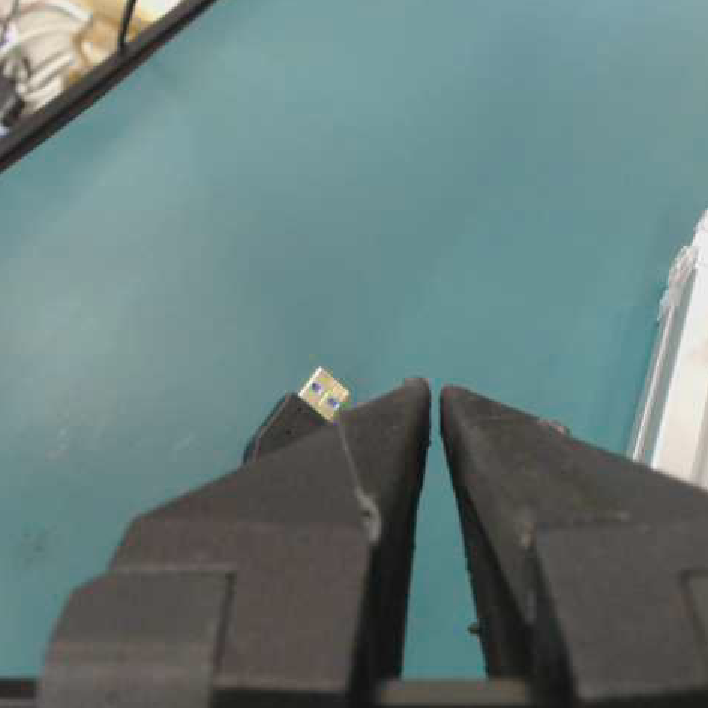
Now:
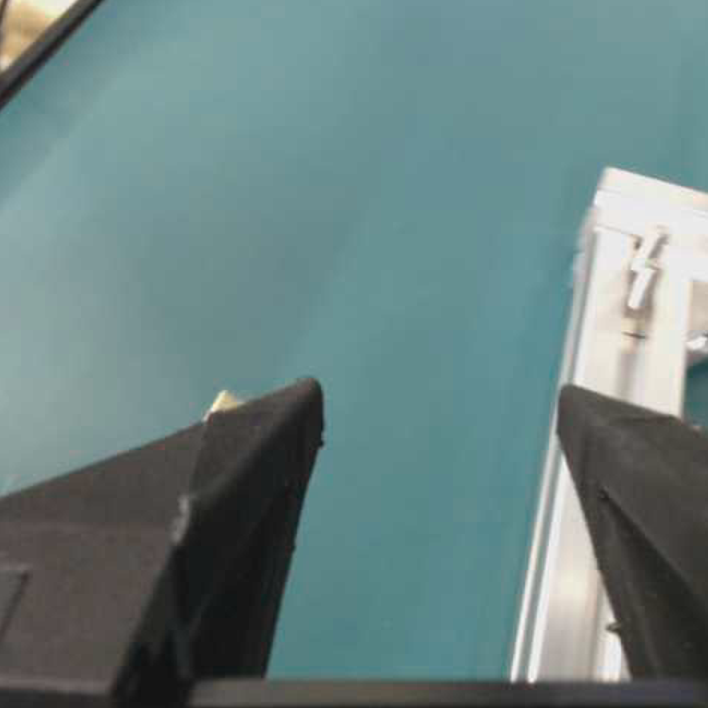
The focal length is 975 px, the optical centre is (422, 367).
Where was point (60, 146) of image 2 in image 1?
[175, 120]
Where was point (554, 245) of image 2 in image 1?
[642, 278]
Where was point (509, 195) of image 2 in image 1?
[602, 225]
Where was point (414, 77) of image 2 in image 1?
[518, 100]
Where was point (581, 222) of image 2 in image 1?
[674, 260]
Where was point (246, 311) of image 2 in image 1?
[342, 301]
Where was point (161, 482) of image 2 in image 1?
on the gripper
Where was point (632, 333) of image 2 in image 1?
out of view
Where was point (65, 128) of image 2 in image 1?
[181, 104]
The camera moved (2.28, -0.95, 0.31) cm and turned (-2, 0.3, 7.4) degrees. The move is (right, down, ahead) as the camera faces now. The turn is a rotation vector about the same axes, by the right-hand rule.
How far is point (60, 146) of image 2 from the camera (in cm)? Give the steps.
Match in image 1: (175, 120)
Lens distortion: small
Corrected for the turn = (175, 120) rotated by (2, -0.3, -7.4) degrees = (135, 118)
Parallax in x = 135 - 60 = 75 px
Pixels from centre = 135 - 422 = -287 px
Depth = (focal length * move right - pixels from centre * move ahead) / parallax = (975 * 2.28 - (-287) * 0.31) / 75 = (2223 - (-88.97)) / 75 = 2311.97 / 75 = 30.8 cm
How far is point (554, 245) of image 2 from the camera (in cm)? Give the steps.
Match in image 1: (642, 278)
Lens distortion: small
Corrected for the turn = (642, 278) rotated by (2, -0.3, -7.4) degrees = (622, 216)
Parallax in x = 622 - 554 = 68 px
Pixels from centre = 622 - 422 = 200 px
Depth = (focal length * move right - pixels from centre * move ahead) / parallax = (975 * 2.28 - 200 * 0.31) / 68 = (2223 - 62) / 68 = 2161 / 68 = 31.8 cm
